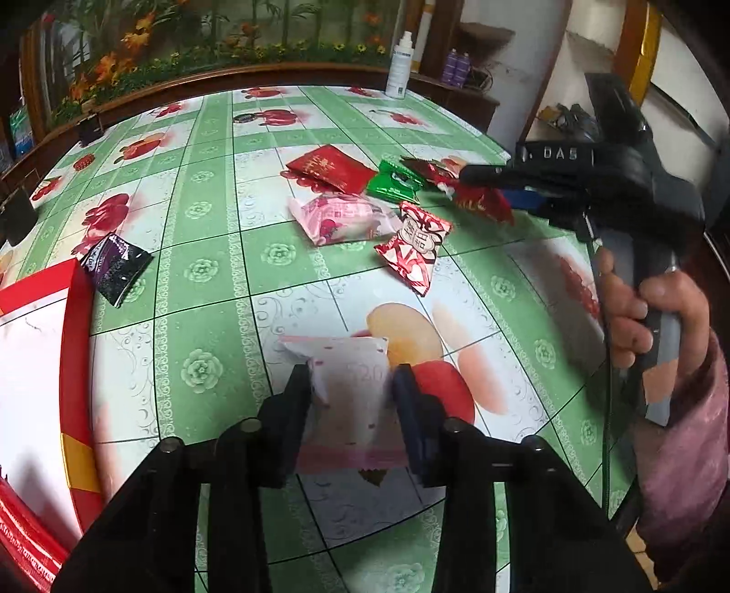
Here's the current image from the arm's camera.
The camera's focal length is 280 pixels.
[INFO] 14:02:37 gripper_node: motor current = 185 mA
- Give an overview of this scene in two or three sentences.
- A black gripper reaches over a table covered with a patterned cloth, with a pale packet between its jaws. Several other small wrapped packets lie on the table, and part of an open box shows at the left. On the right, a hand holds another dark device by its grip.
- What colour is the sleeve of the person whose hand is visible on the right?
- The sleeve is pink.
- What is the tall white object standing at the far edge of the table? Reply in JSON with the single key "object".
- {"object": "bottle"}
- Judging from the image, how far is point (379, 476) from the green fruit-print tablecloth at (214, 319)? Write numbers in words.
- one hundred fourteen millimetres
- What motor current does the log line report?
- The log line reports a motor current of 185 mA.
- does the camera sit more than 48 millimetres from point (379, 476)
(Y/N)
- Y
